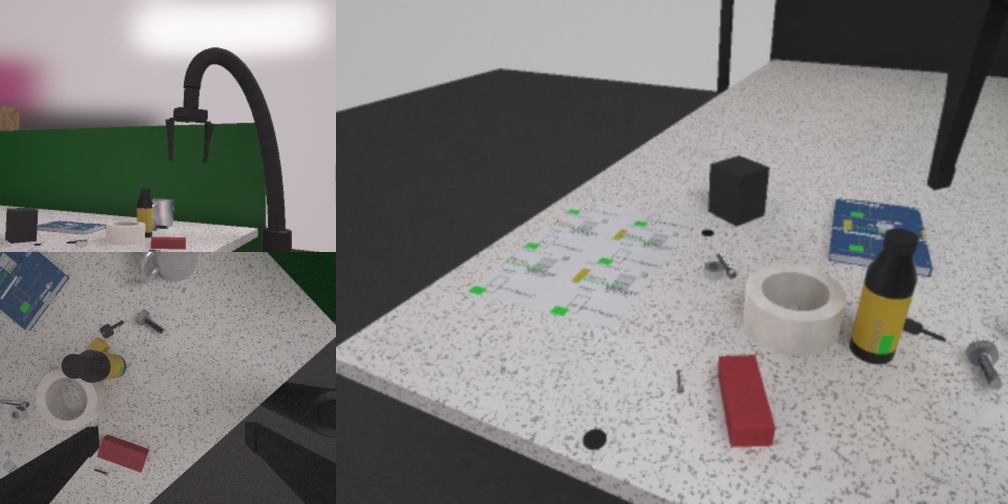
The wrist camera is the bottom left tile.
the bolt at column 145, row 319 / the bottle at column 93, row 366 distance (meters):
0.144
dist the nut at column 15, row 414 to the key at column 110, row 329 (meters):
0.261
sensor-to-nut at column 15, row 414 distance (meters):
0.368
